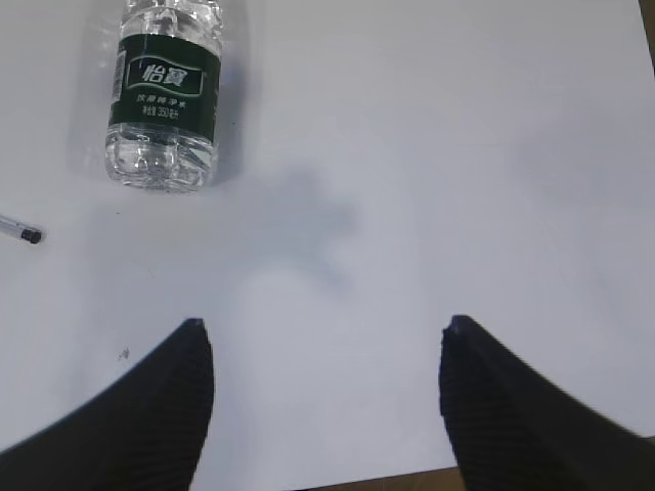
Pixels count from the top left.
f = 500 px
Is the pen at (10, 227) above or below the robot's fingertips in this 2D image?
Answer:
Above
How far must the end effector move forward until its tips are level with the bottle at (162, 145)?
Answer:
186 mm
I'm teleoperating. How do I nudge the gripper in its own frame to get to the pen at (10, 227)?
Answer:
Left 201 mm, down 64 mm, forward 206 mm
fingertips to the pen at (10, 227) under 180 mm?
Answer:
No
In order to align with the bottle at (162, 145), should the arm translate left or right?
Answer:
Left
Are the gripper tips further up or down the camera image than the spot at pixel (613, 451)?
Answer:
Up
